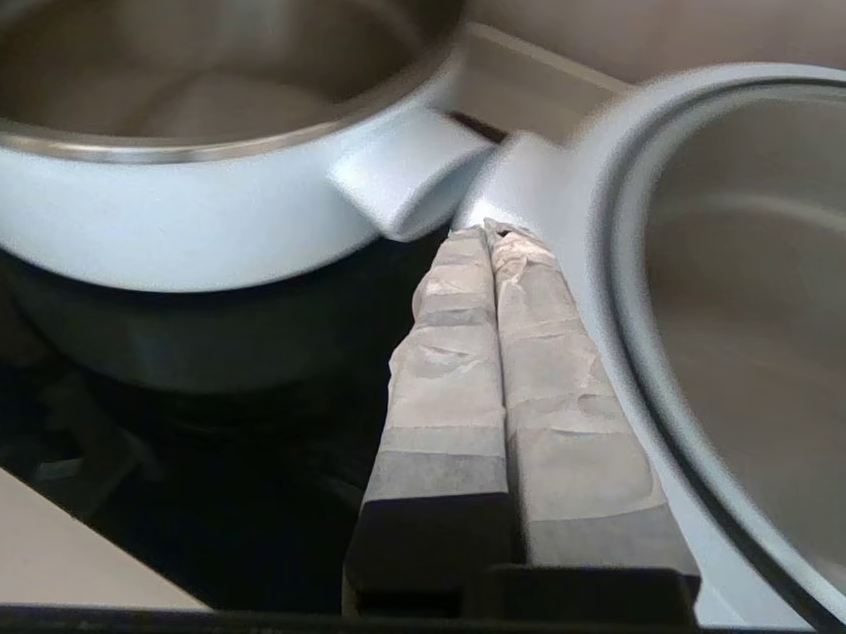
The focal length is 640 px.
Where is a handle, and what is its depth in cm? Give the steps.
Position in the image: (407, 173)
Edge pixels: (367, 216), (457, 124)
Apparent size = sqrt((457 - 367)**2 + (216 - 124)**2) = 129 px
Real size ~ 6.3 cm
Depth = focal length * real size / apparent size = 640 * 6.3 / 129 = 31.3 cm
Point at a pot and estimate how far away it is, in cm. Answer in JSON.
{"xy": [162, 83], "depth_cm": 43.8}
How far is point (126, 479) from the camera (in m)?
0.27
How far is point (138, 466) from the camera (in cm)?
27.6
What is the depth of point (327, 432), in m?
0.29
